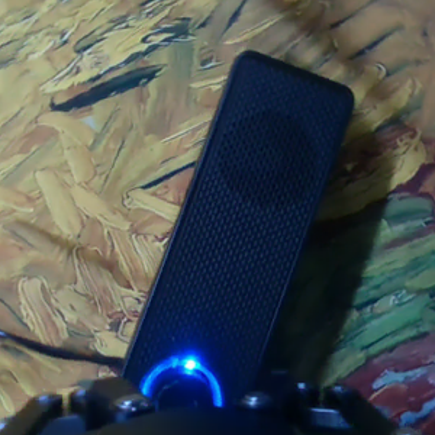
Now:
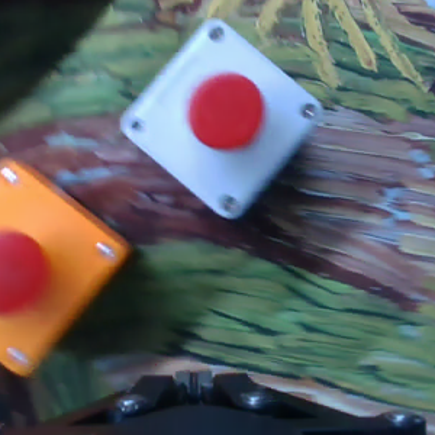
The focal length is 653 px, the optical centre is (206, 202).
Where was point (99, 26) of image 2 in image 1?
[380, 248]
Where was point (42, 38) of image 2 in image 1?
[328, 282]
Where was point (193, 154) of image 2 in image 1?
out of view
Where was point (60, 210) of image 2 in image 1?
out of view
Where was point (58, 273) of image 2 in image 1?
out of view
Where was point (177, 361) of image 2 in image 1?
out of view
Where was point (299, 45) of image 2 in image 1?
out of view
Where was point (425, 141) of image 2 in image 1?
out of view
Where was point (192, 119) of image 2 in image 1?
out of view
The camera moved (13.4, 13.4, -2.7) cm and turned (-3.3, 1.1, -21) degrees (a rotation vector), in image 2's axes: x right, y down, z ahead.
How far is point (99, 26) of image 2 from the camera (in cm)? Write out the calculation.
In image 1: (380, 248)
Lens distortion: small
With the camera's turn undone = (380, 248) rotated by (3.3, -1.1, 21) degrees = (345, 267)
Shift in x = 345 − 99 = 246 px
Pixels from centre = 345 − 206 = 139 px
Depth = (focal length × move right − pixels from centre × move ahead) ÷ shift = (653 × 13.4 − 139 × (-2.7)) ÷ 246 = (8750.2 − (-375.3)) ÷ 246 = 9125.5 ÷ 246 = 37.1 cm
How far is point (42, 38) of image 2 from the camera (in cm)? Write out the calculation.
In image 1: (328, 282)
Lens distortion: small
With the camera's turn undone = (328, 282) rotated by (3.3, -1.1, 21) degrees = (285, 280)
Shift in x = 285 − 42 = 243 px
Pixels from centre = 285 − 206 = 79 px
Depth = (focal length × move right − pixels from centre × move ahead) ÷ shift = (653 × 13.4 − 79 × (-2.7)) ÷ 243 = (8750.2 − (-213.3)) ÷ 243 = 8963.5 ÷ 243 = 36.9 cm
